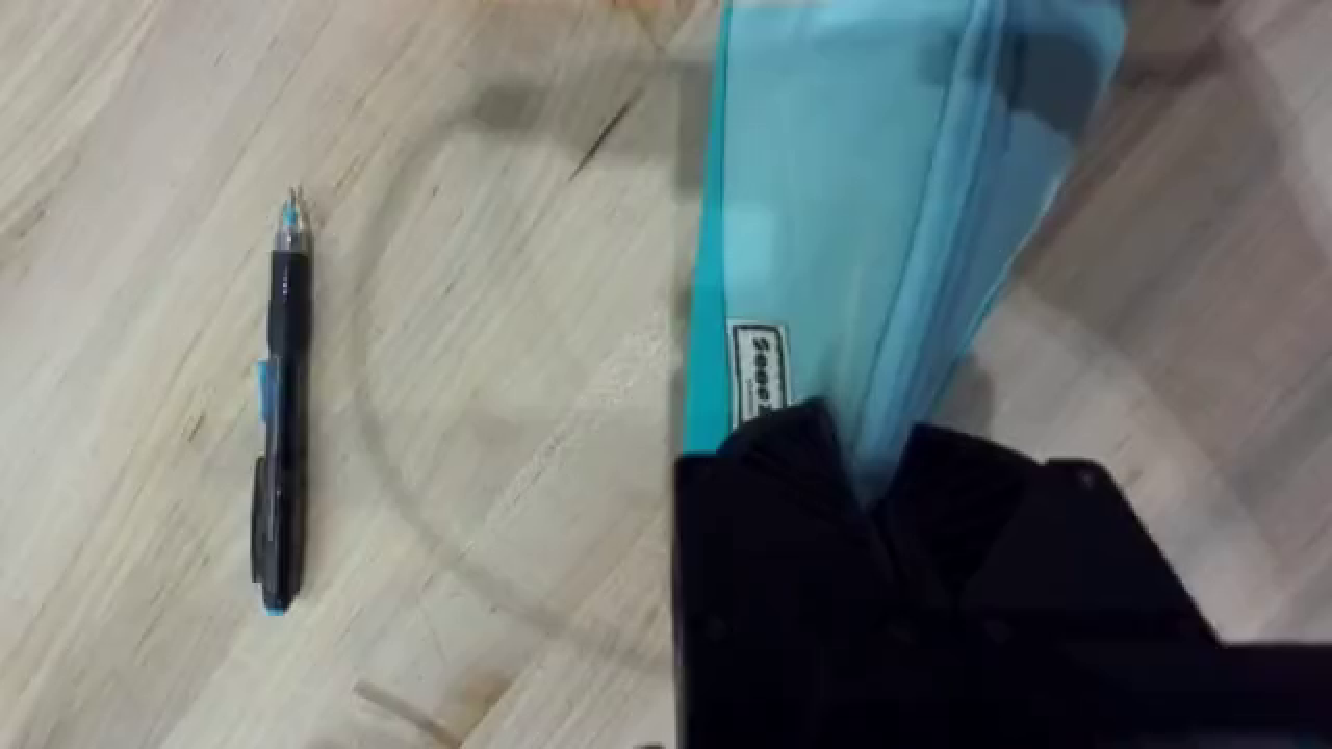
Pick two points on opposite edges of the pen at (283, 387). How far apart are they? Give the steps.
Physical size: about 14.6 cm
Edges: (275, 612), (290, 192)
Size in the image = sqrt((290 - 275)^2 + (612 - 192)^2) = 420 px
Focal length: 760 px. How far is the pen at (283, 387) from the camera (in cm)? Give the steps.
Distance from the camera = focal length * physical size / size in the image = 760 * 14.6 / 420 = 26.4 cm
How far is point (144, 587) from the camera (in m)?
0.281
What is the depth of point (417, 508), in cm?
27.1
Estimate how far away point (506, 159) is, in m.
0.249
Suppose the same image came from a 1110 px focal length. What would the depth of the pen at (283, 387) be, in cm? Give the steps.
Distance from the camera = focal length * physical size / size in the image = 1110 * 14.6 / 420 = 38.6 cm
